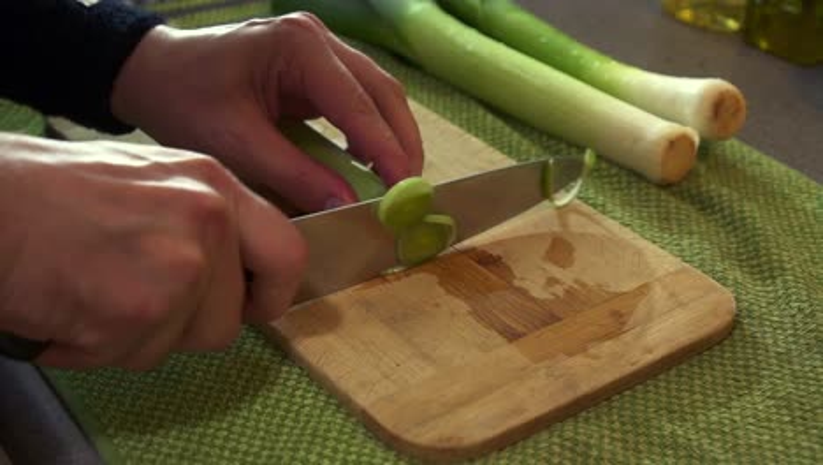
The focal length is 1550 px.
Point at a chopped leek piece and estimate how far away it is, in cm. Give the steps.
Pixel: (426, 238)
Edge pixels: (398, 258), (452, 222)
Size in pixels = √((452 − 398)² + (258 − 222)²) = 65 px
True size ≈ 3.0 cm
Distance from the camera = focal length × true size ÷ size in pixels = 1550 × 3.0 ÷ 65 = 71.5 cm
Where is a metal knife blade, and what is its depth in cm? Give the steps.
Pixel: (461, 199)
Edge pixels: (306, 270), (581, 164)
Size in pixels = √((581 − 306)² + (270 − 164)²) = 295 px
True size ≈ 13.5 cm
Distance from the camera = focal length × true size ÷ size in pixels = 1550 × 13.5 ÷ 295 = 70.9 cm
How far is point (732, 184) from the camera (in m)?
0.817
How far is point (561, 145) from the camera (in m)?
0.854
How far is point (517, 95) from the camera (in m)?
0.861
